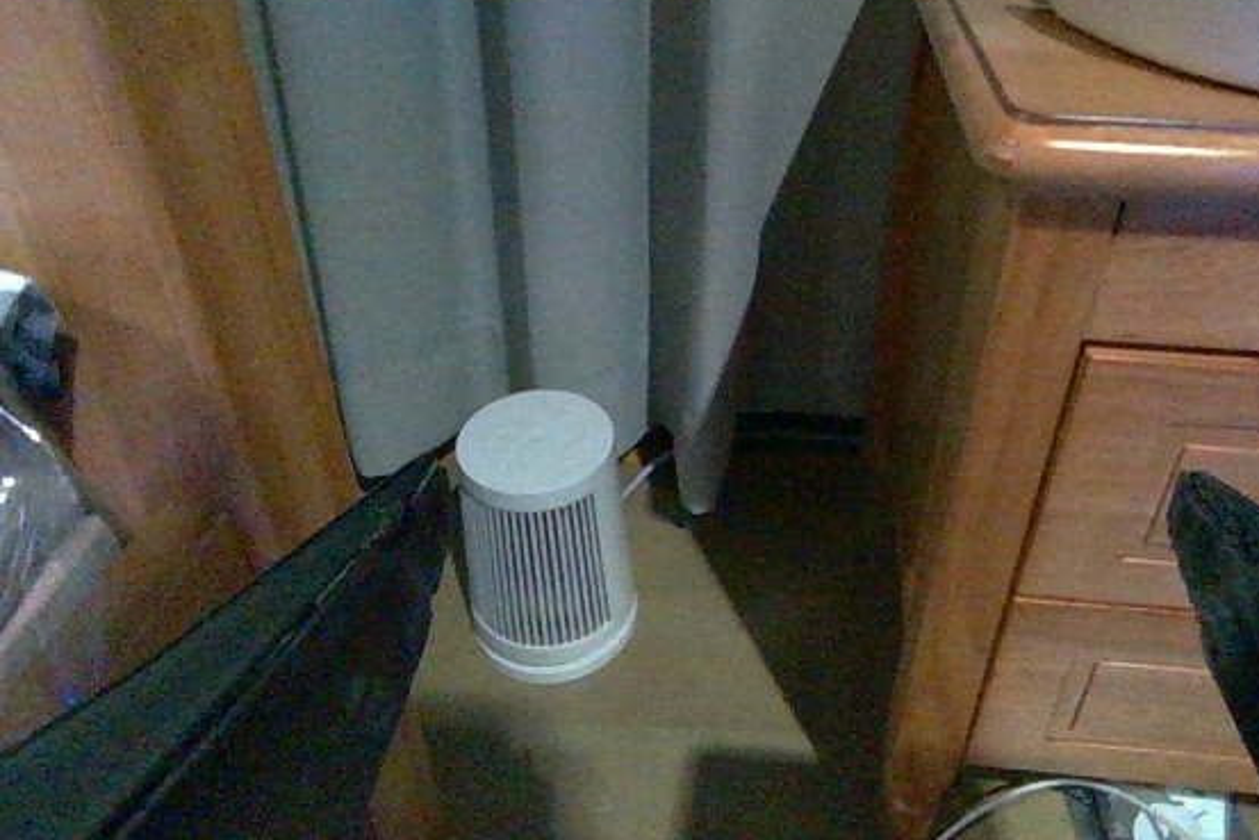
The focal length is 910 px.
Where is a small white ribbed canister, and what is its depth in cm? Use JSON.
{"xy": [554, 599], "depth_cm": 69.7}
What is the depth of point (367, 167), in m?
0.67
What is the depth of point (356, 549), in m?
0.08
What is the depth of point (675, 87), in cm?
67.0
